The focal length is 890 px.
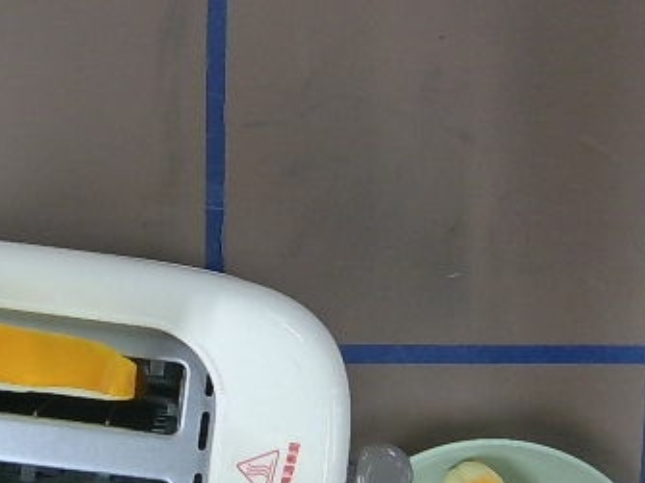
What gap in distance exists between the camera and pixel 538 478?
48.2 cm

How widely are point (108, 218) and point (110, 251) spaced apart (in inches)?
0.67

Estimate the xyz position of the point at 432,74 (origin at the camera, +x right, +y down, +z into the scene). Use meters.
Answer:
(0.056, -0.086, 0.477)

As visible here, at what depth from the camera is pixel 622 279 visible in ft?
1.630

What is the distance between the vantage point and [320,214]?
1.543 ft

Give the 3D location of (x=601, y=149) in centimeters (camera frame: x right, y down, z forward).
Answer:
(14.5, -4.8, 49.2)

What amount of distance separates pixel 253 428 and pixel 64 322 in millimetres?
75

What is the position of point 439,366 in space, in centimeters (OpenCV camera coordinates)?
(6.2, 6.7, 48.3)

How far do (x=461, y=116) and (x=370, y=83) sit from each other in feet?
0.166

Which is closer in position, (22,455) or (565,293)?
(22,455)

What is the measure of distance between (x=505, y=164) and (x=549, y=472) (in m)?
0.164

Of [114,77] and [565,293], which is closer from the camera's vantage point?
[114,77]

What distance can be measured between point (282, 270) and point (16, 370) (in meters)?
0.254

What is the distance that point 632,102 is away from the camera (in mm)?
493

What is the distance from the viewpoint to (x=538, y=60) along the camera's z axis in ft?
1.591

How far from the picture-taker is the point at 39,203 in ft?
1.467

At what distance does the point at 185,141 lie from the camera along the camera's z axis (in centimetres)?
45.8

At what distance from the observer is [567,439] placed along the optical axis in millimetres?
496

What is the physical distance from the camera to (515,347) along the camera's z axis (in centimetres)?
48.9

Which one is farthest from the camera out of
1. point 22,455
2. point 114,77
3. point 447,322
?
point 447,322

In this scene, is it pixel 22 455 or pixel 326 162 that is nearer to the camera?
pixel 22 455

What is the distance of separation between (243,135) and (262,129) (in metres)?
0.010

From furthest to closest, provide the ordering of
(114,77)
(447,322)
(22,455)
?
(447,322), (114,77), (22,455)
